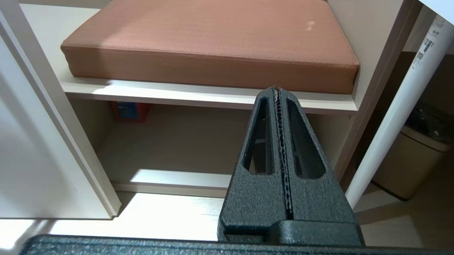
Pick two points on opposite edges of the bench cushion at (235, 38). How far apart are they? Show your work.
Actual size ≈ 67.0 cm
Opposite edges: (76, 29), (350, 46)
Size in the image = √((350 - 76)² + (46 - 29)²) = 275 px
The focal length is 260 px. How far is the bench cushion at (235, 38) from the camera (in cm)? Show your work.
Distance = focal length · actual size / size in the image = 260 · 67.0 / 275 = 63.3 cm
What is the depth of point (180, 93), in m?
0.613
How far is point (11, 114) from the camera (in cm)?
51.7
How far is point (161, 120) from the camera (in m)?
1.033
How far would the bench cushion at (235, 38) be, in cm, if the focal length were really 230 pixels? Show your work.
Distance = focal length · actual size / size in the image = 230 · 67.0 / 275 = 56.0 cm
